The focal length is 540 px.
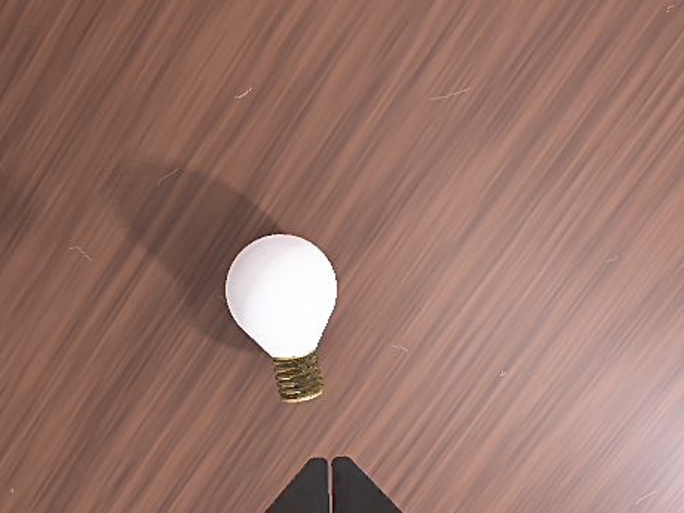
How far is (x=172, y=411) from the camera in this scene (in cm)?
17.8

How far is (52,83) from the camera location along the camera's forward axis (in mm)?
166

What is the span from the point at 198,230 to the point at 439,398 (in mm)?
96

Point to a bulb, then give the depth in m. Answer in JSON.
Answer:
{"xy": [284, 307], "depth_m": 0.143}

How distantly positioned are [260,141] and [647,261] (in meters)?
0.131

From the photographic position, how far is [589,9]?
167mm

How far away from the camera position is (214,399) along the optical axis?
7.01 inches

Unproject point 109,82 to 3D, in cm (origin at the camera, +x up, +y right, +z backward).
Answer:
(5.2, -7.0, -16.7)

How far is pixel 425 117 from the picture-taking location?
0.169 meters

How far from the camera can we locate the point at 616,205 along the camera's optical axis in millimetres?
173

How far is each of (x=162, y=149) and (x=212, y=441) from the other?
96 mm

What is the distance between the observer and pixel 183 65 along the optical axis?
16.6 cm

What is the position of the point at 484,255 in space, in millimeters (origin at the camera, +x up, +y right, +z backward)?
(0, 46, -174)

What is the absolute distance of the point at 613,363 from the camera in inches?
7.05
